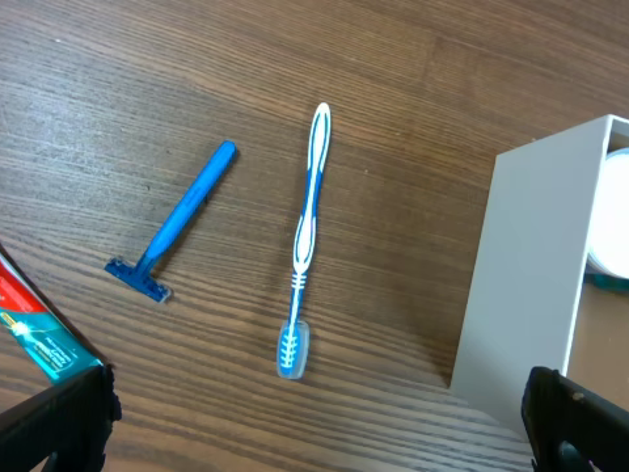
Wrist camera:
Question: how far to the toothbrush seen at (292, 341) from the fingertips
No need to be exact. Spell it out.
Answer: Eighteen centimetres

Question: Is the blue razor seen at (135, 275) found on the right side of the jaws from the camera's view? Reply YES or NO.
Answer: NO

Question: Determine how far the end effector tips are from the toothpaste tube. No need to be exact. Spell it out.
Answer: Twenty-three centimetres

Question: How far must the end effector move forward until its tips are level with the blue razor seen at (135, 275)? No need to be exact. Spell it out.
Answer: Fifteen centimetres

